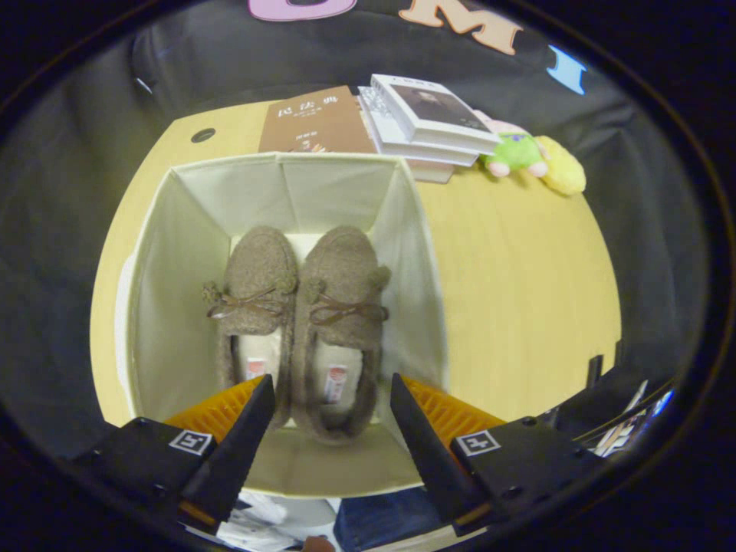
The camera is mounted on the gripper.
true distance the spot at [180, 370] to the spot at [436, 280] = 9.3 inches
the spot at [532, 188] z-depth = 18.0 inches
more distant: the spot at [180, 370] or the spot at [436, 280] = The spot at [180, 370]
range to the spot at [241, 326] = 7.3 inches
